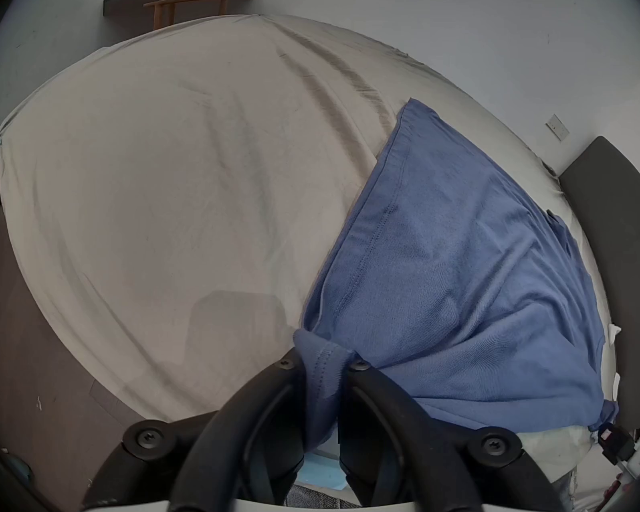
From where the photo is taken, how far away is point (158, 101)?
169 millimetres

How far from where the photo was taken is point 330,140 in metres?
0.197

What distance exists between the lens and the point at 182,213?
12.7 centimetres

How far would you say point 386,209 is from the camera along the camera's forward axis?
0.172 meters

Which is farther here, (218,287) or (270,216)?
(270,216)

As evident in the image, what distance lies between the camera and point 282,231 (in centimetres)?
14.0

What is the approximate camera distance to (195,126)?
0.163m

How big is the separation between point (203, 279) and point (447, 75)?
1.442m

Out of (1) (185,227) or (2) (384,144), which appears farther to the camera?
(2) (384,144)

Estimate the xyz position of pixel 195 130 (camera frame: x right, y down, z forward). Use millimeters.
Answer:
(-110, -108, 161)

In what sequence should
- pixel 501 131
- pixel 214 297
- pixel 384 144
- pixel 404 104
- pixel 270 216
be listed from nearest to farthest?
pixel 214 297 → pixel 270 216 → pixel 384 144 → pixel 404 104 → pixel 501 131

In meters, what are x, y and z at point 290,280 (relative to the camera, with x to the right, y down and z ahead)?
(-0.017, 0.014, 0.128)

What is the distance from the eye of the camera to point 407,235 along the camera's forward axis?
167 millimetres

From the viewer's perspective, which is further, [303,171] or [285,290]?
[303,171]

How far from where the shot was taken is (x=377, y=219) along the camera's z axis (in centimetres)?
16.6

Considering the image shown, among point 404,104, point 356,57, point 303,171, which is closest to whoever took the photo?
point 303,171

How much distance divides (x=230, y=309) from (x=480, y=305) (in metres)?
0.183

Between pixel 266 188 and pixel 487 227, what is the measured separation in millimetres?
235

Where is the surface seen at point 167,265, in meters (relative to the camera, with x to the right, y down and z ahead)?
(-0.086, 0.006, 0.111)

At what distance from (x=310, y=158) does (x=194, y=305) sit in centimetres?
14.1

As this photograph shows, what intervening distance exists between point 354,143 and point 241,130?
4.23 inches

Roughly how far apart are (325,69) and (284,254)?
1.228 ft

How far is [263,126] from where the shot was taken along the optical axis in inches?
7.25
